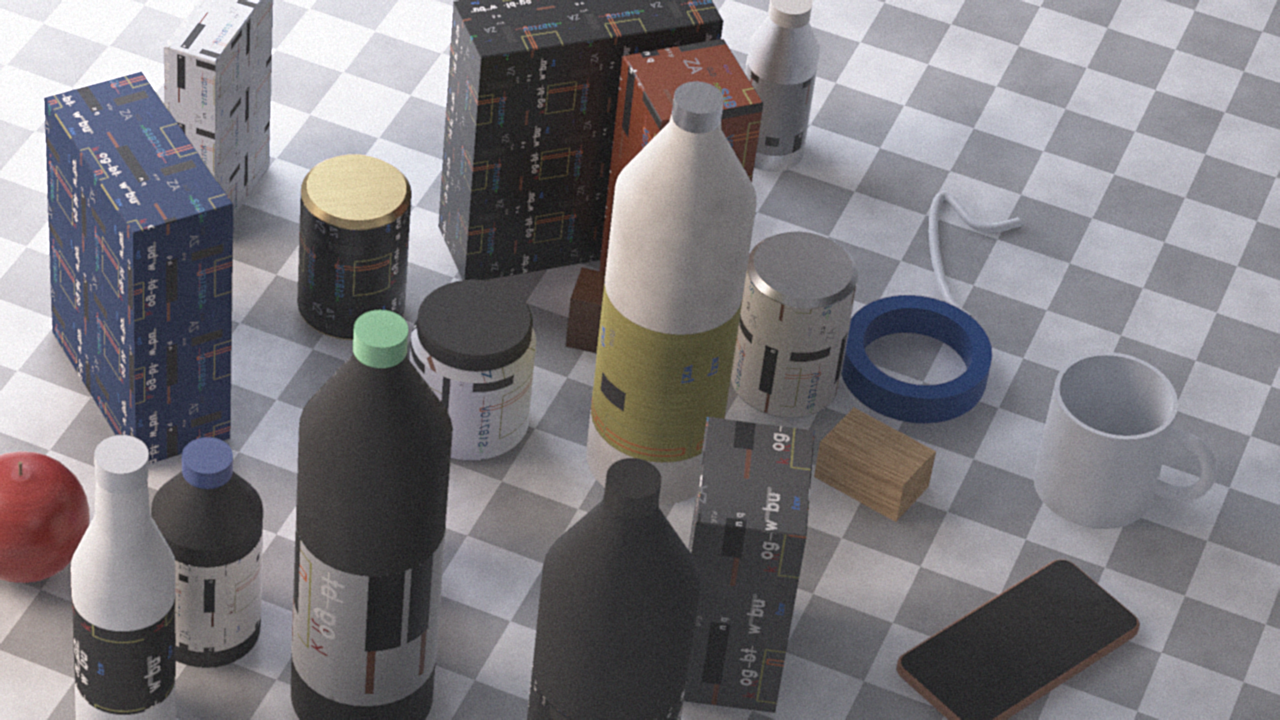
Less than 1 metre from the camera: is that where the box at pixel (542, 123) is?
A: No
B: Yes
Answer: A
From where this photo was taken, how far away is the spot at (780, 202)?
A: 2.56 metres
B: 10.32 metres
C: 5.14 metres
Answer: A
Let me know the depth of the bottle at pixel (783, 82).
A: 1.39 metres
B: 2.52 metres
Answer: B
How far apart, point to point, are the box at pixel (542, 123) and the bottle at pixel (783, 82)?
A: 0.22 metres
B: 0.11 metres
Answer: A
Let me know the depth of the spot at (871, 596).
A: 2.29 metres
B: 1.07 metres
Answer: A
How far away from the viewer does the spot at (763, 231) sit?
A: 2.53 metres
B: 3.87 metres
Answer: A
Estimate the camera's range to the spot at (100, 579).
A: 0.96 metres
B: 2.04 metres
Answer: B
